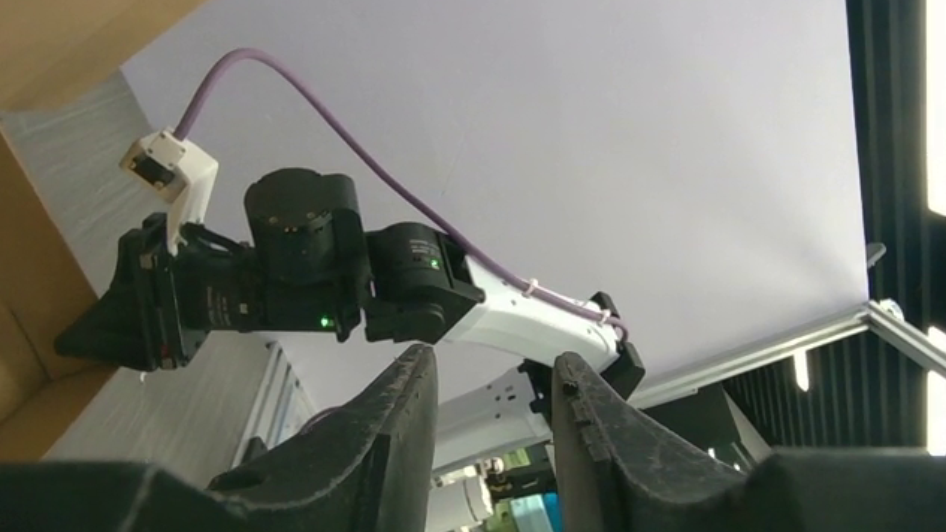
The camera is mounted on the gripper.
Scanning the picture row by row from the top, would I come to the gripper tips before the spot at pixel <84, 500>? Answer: Yes.
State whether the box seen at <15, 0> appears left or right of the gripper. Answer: Left.
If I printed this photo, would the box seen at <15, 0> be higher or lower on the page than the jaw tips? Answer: Higher.
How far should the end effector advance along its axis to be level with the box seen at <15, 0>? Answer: 22.1 centimetres.
